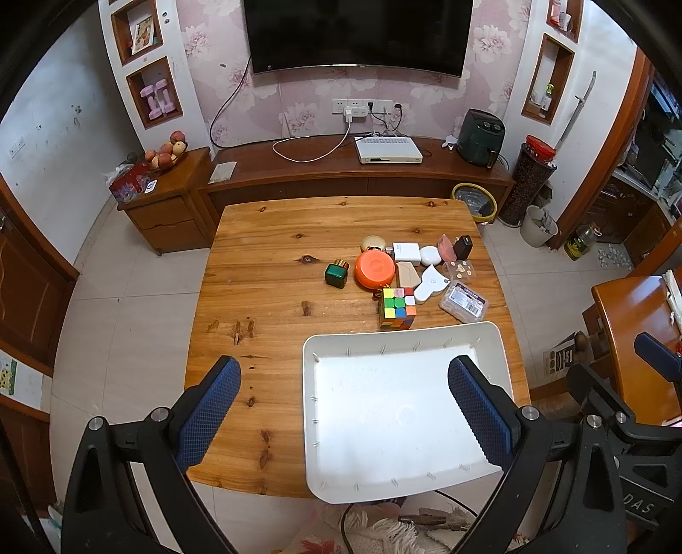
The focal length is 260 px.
Prompt: In three-dimensional space, how far apart are the spot at (374, 347) and the spot at (206, 467)? (in centimetres)
Response: About 36.2cm

Prompt: distance from camera to the spot at (148, 349)? (in centimetres)
Response: About 104.9cm

Prompt: At what distance from the camera does the spot at (374, 347) appear? (in centimetres)
Response: About 41.0cm

Prompt: please estimate depth for the spot at (274, 96)
(in centimetres)
Response: About 109.4cm

Prompt: How far back from the lens is the spot at (206, 467)? (in centimetres)
Response: About 31.9cm

Prompt: How far is the spot at (274, 96) from the spot at (148, 349)? (in centimetres)
Response: About 147.5cm

